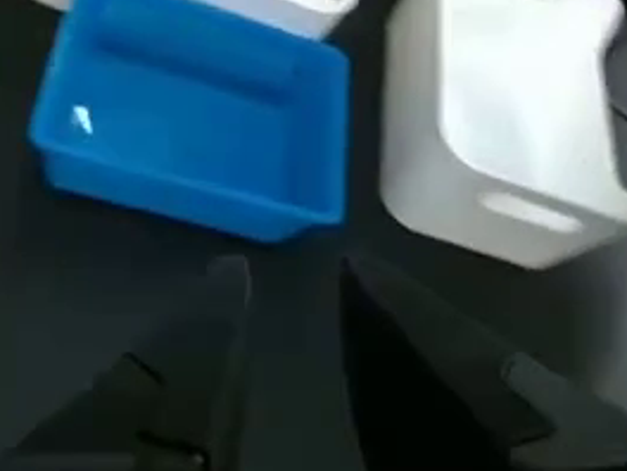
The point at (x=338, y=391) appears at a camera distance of 41.8 cm.
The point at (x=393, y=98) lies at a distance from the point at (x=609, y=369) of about 21.1 cm.
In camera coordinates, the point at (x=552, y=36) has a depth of 51.3 cm.
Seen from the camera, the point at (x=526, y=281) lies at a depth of 50.2 cm.
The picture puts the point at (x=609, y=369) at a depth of 49.9 cm.
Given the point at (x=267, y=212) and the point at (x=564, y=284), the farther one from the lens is the point at (x=564, y=284).
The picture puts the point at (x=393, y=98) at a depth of 50.5 cm.
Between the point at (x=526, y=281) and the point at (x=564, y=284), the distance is 2.9 cm.
